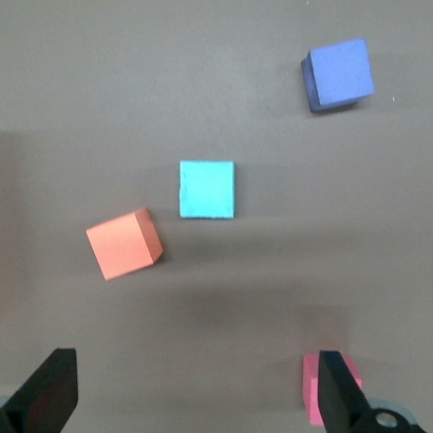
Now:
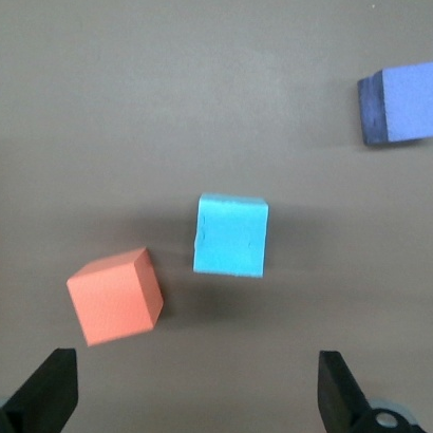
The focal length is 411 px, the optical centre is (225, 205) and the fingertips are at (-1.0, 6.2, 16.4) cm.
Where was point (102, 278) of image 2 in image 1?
[112, 227]
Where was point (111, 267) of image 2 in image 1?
[118, 218]
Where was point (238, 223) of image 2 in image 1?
[211, 178]
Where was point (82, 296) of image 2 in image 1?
[98, 241]
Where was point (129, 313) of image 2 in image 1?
[134, 252]
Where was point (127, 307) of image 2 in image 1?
[132, 248]
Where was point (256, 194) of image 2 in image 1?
[227, 158]
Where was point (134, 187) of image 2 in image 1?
[133, 160]
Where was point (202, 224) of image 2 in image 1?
[183, 180]
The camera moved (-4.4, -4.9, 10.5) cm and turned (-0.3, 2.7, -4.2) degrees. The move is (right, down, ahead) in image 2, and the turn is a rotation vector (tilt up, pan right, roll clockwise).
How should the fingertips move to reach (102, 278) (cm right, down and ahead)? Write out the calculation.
In image 1: (112, 227)
Lens distortion: small
Without the rotation = (112, 227) rotated by (0.3, -2.7, 4.2) degrees = (90, 216)
Disparity in y = 216 - 278 = -62 px
Pixels from centre = 216 - 205 = 11 px
Depth = (focal length * move down - pixels from centre * move ahead) / disparity = (411 * (-4.9) - 11 * 10.5) / (-62) = (-2013.9 - 115.5) / (-62) = -2129.4 / (-62) = 34.3 cm
Right of the camera = (x - centre x) * depth / focal length = (102 - 225) * 34.3 / 411 = -10.3 cm
Down from the camera = (y - centre y) * depth / focal length = (278 - 205) * 34.3 / 411 = 6.1 cm
Offset = (right, down, depth) - fingertips = (-10.3, 6.1, 34.3) - (-1.0, 6.2, 16.4) = (-9.3, -0.1, 17.9) cm
Between the fingers? no
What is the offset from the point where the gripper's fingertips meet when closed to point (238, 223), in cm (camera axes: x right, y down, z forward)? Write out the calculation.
In image 1: (211, 178)
Lens distortion: small
Without the rotation = (211, 178) rotated by (0.3, -2.7, 4.2) degrees = (194, 174)
Disparity in y = 174 - 223 = -49 px
Pixels from centre = 174 - 205 = -31 px
Depth = (focal length * move down - pixels from centre * move ahead) / disparity = (411 * (-4.9) - (-31) * 10.5) / (-49) = (-2013.9 - (-325.5)) / (-49) = -1688.4 / (-49) = 34.5 cm
Right of the camera = (x - centre x) * depth / focal length = (238 - 225) * 34.5 / 411 = 1.1 cm
Down from the camera = (y - centre y) * depth / focal length = (223 - 205) * 34.5 / 411 = 1.5 cm
Offset = (right, down, depth) - fingertips = (1.1, 1.5, 34.5) - (-1.0, 6.2, 16.4) = (2.1, -4.7, 18.1) cm
Between the fingers? no
